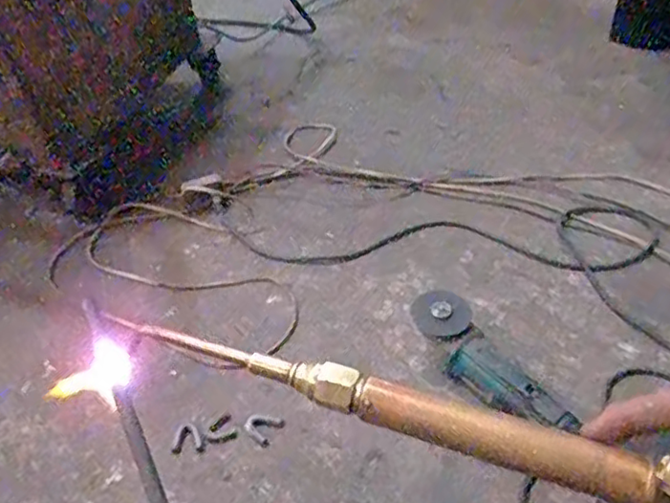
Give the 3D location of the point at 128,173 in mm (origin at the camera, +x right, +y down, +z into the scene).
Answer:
(-409, -154, 1266)

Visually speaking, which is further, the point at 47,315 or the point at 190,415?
the point at 47,315

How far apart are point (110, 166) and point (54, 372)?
421 mm

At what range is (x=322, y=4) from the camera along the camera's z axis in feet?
6.234

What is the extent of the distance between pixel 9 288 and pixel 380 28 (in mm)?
1151

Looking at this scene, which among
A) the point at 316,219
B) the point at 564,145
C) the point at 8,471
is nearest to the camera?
the point at 8,471

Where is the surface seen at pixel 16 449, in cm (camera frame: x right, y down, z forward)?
(-47.1, 29.3, 94.5)

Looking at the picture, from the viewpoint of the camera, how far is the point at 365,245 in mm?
1194

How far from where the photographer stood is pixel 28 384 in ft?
3.380

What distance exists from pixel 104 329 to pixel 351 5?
47.15 inches

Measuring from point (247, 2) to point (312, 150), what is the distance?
2.702 ft

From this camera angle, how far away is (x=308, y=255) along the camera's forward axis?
3.907 feet

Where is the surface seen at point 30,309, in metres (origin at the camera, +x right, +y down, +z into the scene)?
(-0.546, 0.104, 1.145)

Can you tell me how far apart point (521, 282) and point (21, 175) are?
94.9cm

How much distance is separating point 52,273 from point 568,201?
0.987 m

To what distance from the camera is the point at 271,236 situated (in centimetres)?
121.7

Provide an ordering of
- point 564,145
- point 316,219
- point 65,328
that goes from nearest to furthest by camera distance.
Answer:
point 65,328 → point 316,219 → point 564,145

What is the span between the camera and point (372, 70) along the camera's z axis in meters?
1.815

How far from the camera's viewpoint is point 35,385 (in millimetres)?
1025

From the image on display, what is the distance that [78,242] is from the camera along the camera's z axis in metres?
1.217

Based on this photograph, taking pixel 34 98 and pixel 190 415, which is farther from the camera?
pixel 34 98

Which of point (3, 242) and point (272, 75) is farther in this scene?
point (272, 75)

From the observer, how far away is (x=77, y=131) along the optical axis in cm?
122.7
